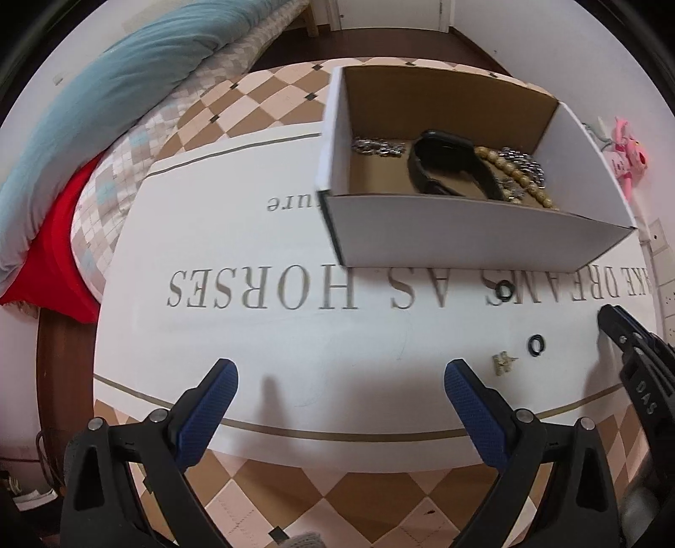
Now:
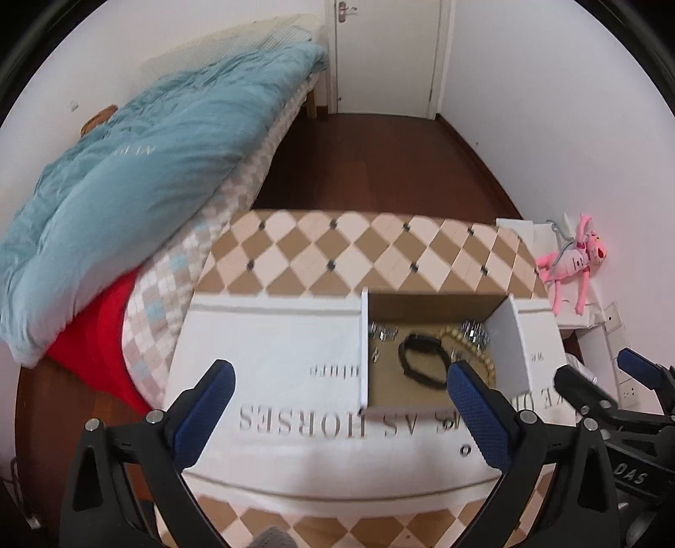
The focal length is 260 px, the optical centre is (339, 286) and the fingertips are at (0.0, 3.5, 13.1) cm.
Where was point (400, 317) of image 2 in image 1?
[406, 129]
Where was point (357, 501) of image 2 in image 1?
[340, 440]
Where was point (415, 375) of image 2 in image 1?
[437, 190]
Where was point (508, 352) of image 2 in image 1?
[580, 179]
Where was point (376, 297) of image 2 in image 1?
[359, 80]
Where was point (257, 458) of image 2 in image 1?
[182, 349]
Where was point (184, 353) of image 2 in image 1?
[128, 228]
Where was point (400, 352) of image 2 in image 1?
[410, 166]
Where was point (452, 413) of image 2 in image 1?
[510, 274]
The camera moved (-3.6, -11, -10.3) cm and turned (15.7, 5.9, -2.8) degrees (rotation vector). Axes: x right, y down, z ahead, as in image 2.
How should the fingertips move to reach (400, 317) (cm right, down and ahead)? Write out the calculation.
Same point in image 1: (406, 129)
Lens distortion: too large to triangulate
Estimated depth ~ 30.3 cm
Right of the camera ~ 7.3 cm
Down from the camera ~ 3.7 cm
Offset = (right, down, depth) - fingertips = (7.3, 3.7, 30.3) - (0.0, 3.5, 13.1) = (7.3, 0.2, 17.2) cm
Between the fingers? no
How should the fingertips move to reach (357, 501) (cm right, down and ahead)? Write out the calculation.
Same point in image 1: (340, 440)
Lens distortion: too large to triangulate
Estimated depth ~ 20.0 cm
Right of the camera ~ 1.8 cm
Down from the camera ~ 22.4 cm
Offset = (right, down, depth) - fingertips = (1.8, 22.4, 20.0) - (0.0, 3.5, 13.1) = (1.8, 18.9, 6.9) cm
Between the fingers? no
